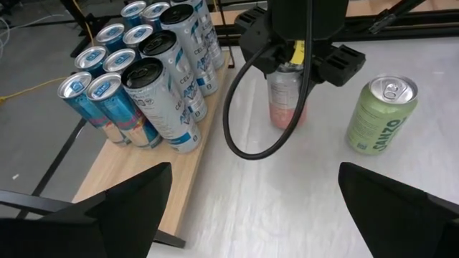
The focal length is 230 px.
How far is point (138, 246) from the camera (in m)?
0.08
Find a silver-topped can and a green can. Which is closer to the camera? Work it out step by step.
Silver-topped can: at (72, 88), depth ~ 32.3 cm
Green can: at (388, 99), depth ~ 28.0 cm
Compare the depths: 28.0 < 32.3
Answer: green can
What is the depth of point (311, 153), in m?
0.39
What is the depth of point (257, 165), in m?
0.40
